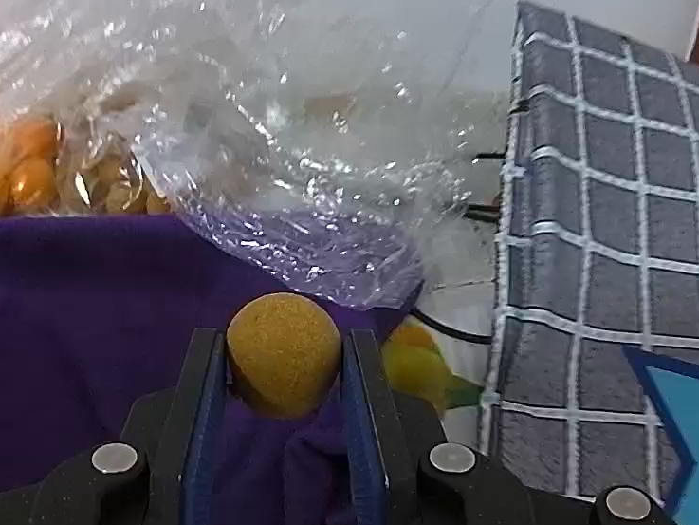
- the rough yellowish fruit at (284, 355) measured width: 2.3cm
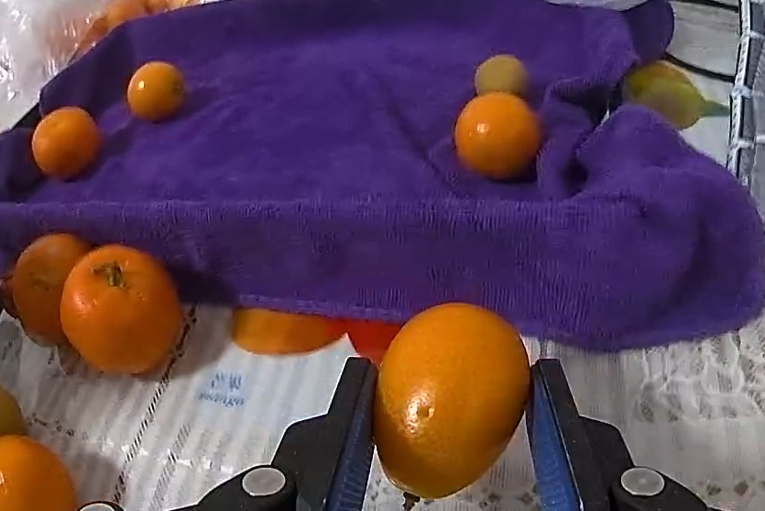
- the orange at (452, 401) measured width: 2.9cm
